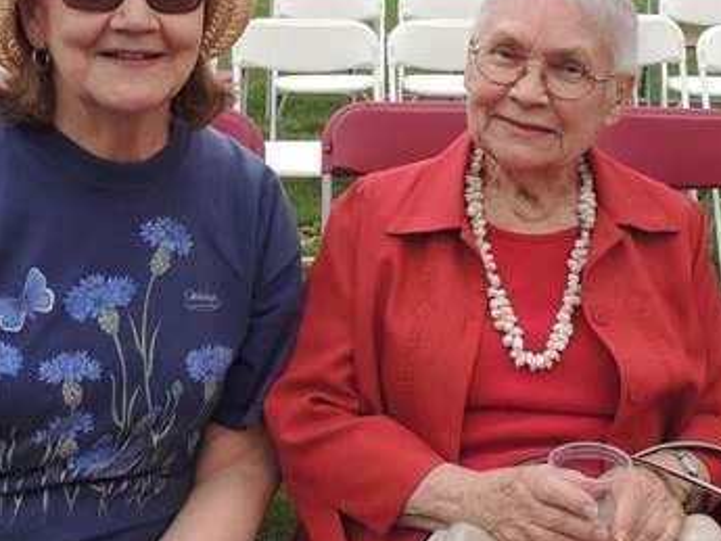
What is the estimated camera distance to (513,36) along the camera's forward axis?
233 centimetres

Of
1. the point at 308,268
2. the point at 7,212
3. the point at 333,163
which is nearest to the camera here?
the point at 7,212

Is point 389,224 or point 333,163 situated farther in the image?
point 333,163

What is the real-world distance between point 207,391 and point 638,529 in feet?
2.28

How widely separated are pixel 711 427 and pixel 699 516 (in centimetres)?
26

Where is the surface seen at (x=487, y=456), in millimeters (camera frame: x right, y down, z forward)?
(216, 315, 2262)

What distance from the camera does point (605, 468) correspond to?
2121mm

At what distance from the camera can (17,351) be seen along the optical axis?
1974 mm

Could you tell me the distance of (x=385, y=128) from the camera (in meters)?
3.96

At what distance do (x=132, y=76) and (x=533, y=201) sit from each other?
76 cm

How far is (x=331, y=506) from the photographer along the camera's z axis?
221 cm

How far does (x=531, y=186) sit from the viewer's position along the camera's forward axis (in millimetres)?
2386

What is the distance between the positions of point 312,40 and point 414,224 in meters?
4.99

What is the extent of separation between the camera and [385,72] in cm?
785

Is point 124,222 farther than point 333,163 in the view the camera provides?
No

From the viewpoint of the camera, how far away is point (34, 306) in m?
1.98

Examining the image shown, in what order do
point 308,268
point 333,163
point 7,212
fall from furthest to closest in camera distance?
point 333,163, point 308,268, point 7,212

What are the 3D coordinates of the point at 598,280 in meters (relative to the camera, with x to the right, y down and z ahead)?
(0.42, 0.02, 2.31)

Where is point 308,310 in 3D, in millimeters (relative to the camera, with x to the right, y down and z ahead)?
(-86, 67, 2305)

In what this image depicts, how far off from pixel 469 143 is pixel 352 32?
16.0ft

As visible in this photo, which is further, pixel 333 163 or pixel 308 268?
pixel 333 163

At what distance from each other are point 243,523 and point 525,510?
18.3 inches

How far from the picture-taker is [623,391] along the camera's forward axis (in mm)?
2228
